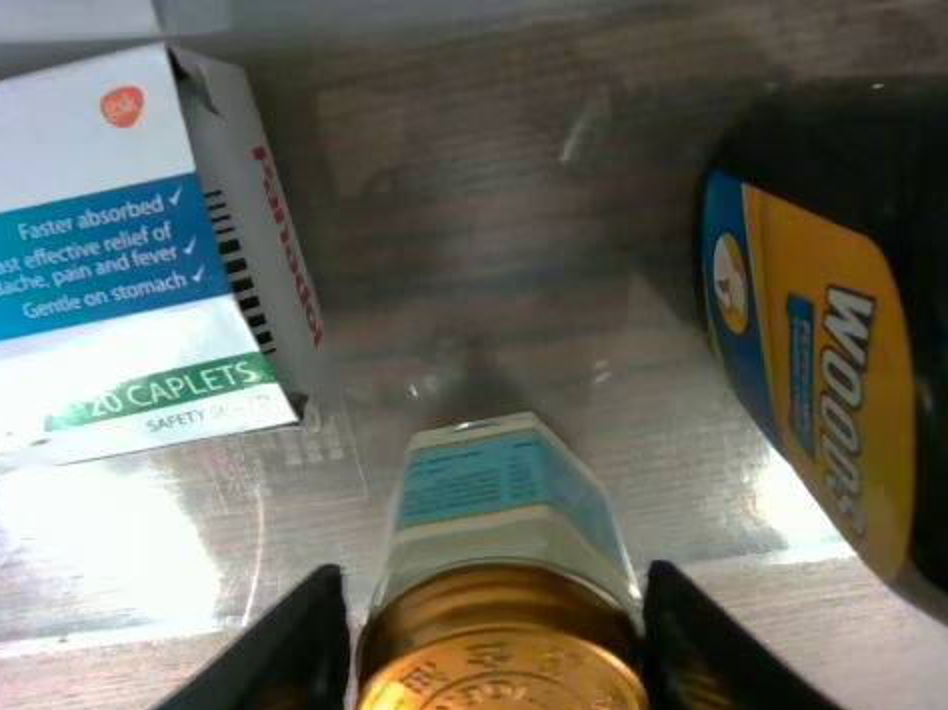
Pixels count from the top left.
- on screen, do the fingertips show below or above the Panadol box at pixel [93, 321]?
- In the frame, the fingertips are below the Panadol box at pixel [93, 321].
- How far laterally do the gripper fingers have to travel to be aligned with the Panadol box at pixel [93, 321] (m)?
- From here, 0.049 m to the left.
